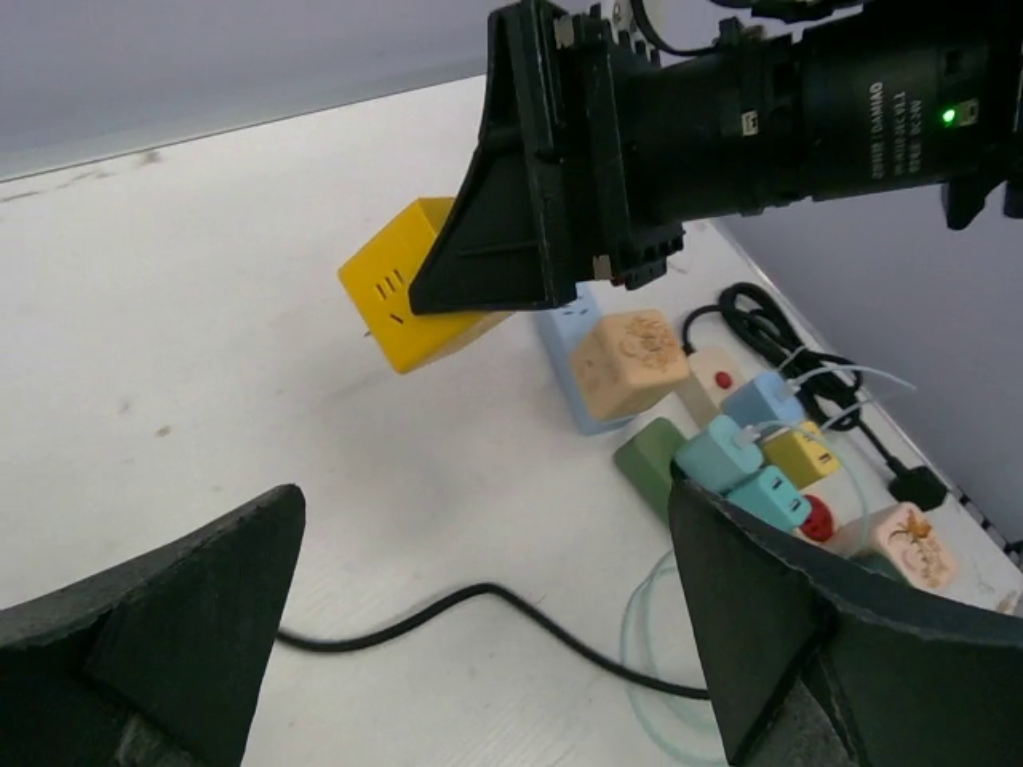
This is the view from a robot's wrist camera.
### Is the beige cube at (x=630, y=360)'s width bigger than 2 inches?
yep

### Identify the one closer to the camera: the yellow plug-cube at (x=378, y=275) or the beige cube at (x=630, y=360).
the yellow plug-cube

### how far the beige cube at (x=630, y=360) from the yellow plug-cube at (x=378, y=275)
7.4 inches

